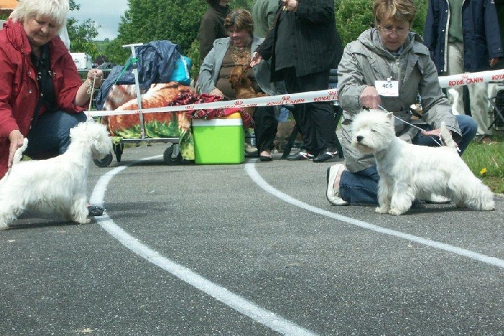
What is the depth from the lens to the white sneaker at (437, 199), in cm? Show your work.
Edges: (425, 198), (450, 201)
Actual size across the line of sight ≈ 21.2 cm
Size in pixels = sqrt((450 - 425)^2 + (201 - 198)^2) = 25 px
Focal length ≈ 890 px
Depth = focal length * actual size / size in pixels = 890 * 21.2 / 25 = 754.7 cm
